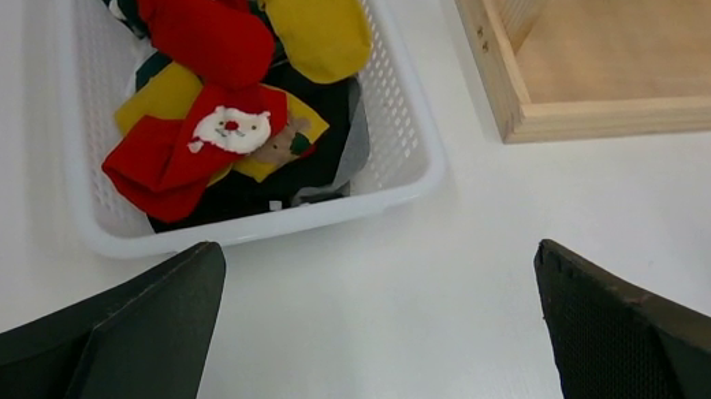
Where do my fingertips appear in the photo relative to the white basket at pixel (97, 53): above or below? The fingertips appear below the white basket at pixel (97, 53) in the photo.
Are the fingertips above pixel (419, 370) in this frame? Yes.
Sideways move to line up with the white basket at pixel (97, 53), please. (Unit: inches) Just about 9.1 inches left.
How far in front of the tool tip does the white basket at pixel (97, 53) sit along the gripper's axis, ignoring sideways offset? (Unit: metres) Looks like 0.285 metres.
